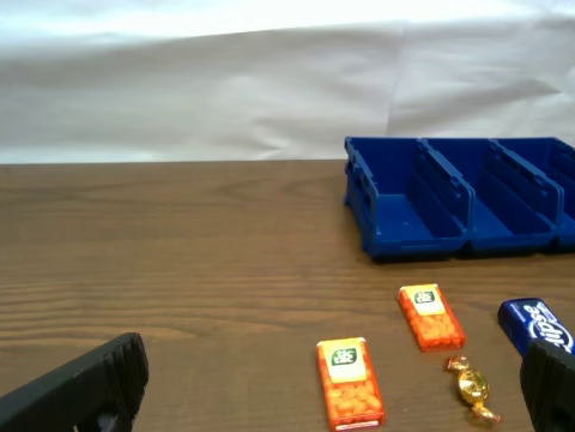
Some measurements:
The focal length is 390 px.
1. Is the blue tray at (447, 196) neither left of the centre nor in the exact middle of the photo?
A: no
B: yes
B
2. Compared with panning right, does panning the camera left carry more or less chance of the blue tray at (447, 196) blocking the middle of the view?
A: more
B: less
B
